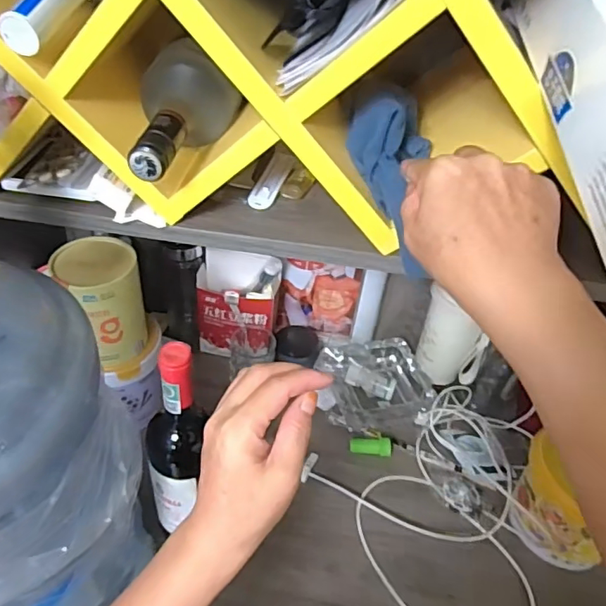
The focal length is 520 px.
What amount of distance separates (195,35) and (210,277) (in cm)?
47.6

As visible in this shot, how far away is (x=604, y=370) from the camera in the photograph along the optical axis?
279mm

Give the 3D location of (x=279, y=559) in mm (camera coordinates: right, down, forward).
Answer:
(-33, 302, 615)

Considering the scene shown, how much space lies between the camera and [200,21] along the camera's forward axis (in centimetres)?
33.1

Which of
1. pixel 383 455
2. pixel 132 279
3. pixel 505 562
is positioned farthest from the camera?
pixel 383 455

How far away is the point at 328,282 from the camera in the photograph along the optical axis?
0.812 m

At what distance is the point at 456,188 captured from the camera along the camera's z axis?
0.310 m

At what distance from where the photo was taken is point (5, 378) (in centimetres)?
31.6

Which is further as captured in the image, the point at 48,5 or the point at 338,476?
the point at 338,476

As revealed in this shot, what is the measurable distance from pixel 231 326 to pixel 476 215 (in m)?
0.545

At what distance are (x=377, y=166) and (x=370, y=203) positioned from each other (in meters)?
0.034

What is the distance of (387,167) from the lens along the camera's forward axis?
432mm

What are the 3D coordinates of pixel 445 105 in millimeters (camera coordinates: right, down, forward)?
(131, -189, 518)

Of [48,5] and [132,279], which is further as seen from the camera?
[132,279]

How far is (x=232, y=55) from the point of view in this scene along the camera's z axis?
346 millimetres

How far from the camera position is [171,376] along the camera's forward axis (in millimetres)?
434

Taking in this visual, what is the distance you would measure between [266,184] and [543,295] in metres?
0.281

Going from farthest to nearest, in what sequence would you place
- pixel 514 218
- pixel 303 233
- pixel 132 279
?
pixel 132 279
pixel 303 233
pixel 514 218

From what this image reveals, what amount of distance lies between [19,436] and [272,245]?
24.9 centimetres

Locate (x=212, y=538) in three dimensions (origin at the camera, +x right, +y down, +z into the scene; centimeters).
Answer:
(-5.7, 14.2, 31.1)

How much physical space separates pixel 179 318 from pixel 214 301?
0.129m

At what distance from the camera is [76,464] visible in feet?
1.190

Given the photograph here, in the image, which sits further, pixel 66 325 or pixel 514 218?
pixel 66 325
